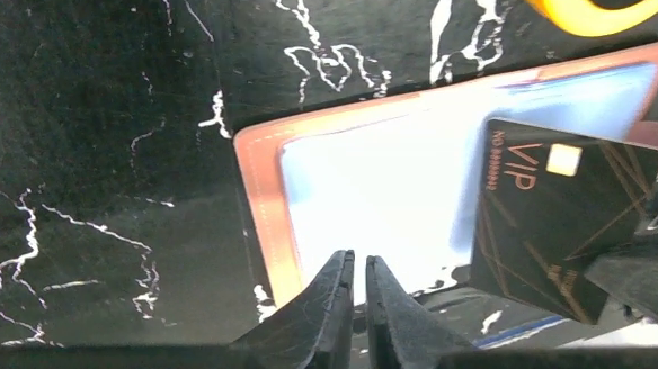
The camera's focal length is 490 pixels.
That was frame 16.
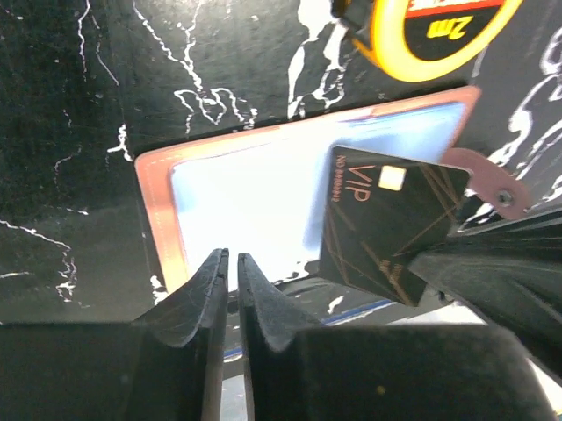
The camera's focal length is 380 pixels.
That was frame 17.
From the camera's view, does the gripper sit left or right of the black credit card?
left
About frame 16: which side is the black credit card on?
right
